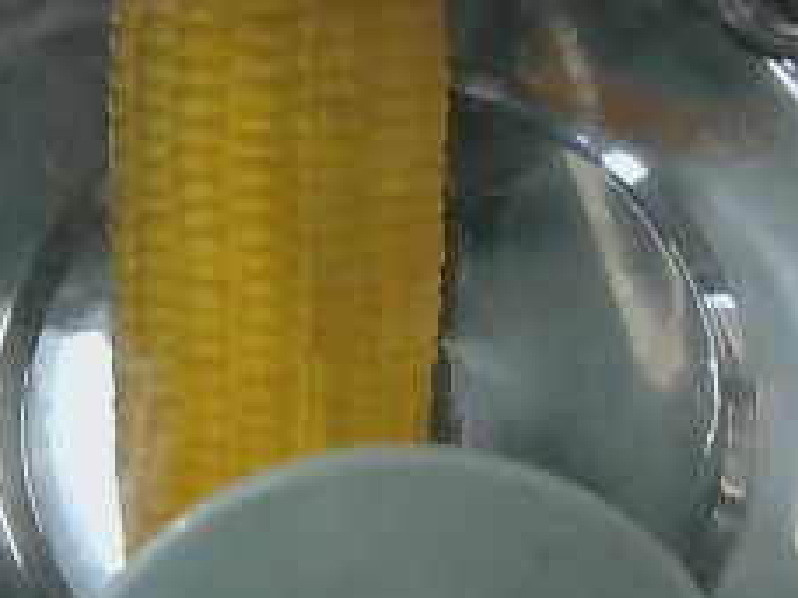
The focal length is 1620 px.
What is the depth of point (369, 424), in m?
0.239
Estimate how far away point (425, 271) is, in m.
0.241
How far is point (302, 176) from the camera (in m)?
0.229
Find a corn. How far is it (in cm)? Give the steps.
Pixel: (281, 29)
Edge pixels: (110, 220), (439, 220)
Apparent size = 439 - 110 = 329 px
Physical size ≈ 4.9 cm
Depth = focal length × physical size / apparent size = 1620 × 4.9 / 329 = 24.1 cm
